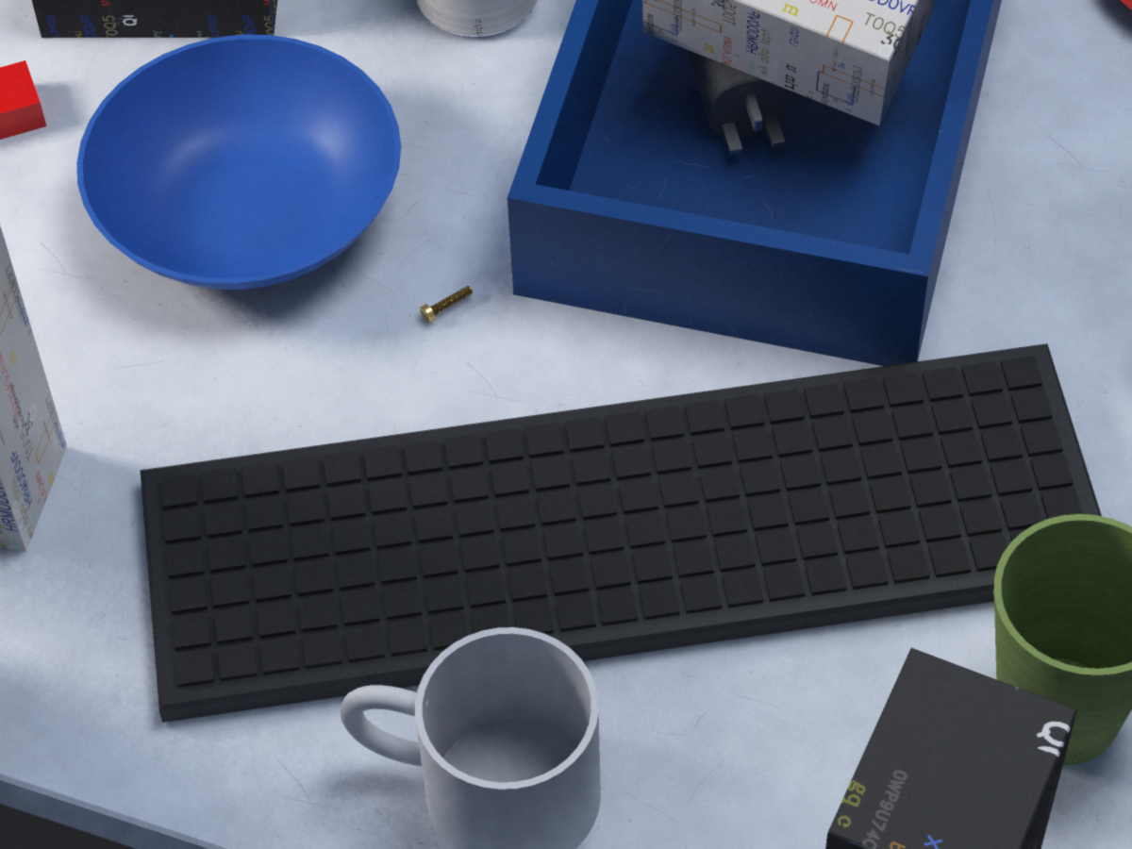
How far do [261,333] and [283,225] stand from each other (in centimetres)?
6.4

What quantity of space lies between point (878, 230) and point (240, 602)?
0.373 m

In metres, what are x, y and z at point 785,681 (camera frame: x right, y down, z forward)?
(0.098, 0.115, 1.246)

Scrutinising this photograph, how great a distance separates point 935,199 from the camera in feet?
4.281

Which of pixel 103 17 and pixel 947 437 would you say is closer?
pixel 947 437

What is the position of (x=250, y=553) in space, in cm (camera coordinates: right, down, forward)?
(-14.4, 5.9, 127.5)

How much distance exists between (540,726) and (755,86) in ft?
1.174

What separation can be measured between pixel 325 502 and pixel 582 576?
126 millimetres

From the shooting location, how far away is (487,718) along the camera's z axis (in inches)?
48.39

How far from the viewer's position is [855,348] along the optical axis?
4.389 feet

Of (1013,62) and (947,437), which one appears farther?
(1013,62)

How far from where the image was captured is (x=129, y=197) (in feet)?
4.576

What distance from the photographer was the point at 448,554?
126.8 centimetres

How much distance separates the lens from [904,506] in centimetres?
127.7

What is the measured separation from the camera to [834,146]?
1419 millimetres

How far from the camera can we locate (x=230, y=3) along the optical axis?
145.3 cm

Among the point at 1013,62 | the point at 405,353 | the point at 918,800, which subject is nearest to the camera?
the point at 918,800
